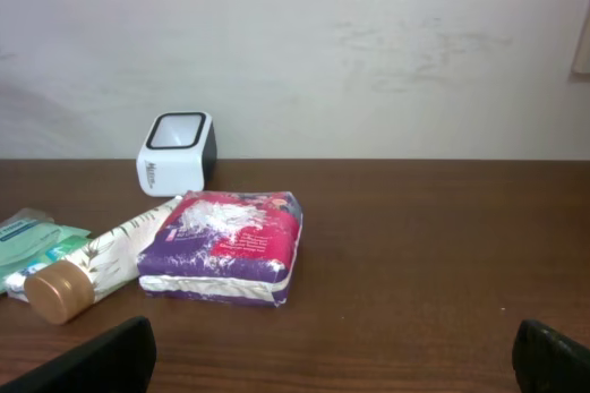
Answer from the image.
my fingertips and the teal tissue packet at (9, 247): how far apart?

392 millimetres.

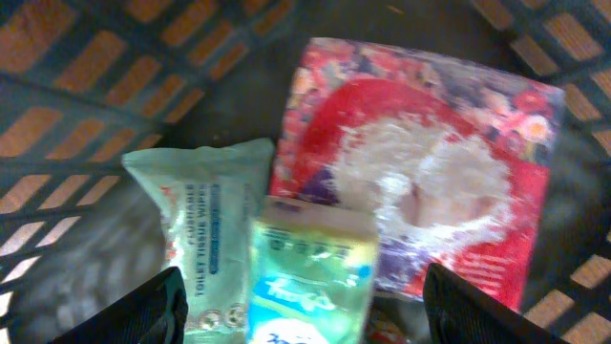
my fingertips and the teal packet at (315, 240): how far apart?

25 millimetres.

